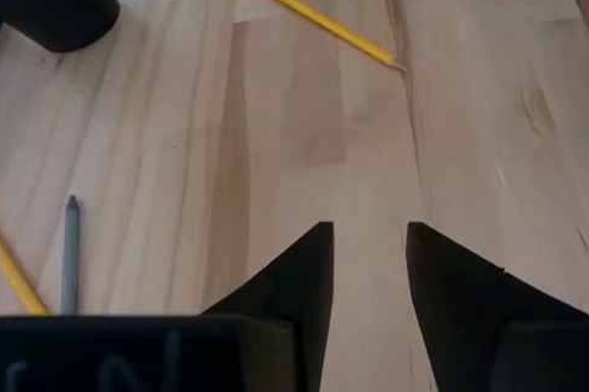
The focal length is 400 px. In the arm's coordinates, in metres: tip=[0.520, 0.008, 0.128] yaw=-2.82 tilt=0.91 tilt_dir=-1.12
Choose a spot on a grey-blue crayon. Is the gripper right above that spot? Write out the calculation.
Grey-blue crayon: pixel (71, 263)
Spot straight below the gripper: (398, 331)
Gap right in the image ≈ -0.210 m
Gap up in the image ≈ 0.046 m
Image right, in the arm's axes = (cos(yaw), sin(yaw)) = (cos(-2.82), sin(-2.82)) = (-0.949, -0.316)
Image up, in the arm's axes = (-sin(yaw), cos(yaw)) = (0.316, -0.949)
Move = gap right × image right + gap up × image up = -0.210 × (-0.949, -0.316) + 0.046 × (0.316, -0.949) = (0.214, 0.023) m
New position = tip + move = (0.520, 0.008) + (0.214, 0.023) = (0.734, 0.031) m
Length of the move = √(0.214² + 0.023²) = 0.215 m
Lined up (within 0.02 m)? 0.215 ≥ 0.02, so no
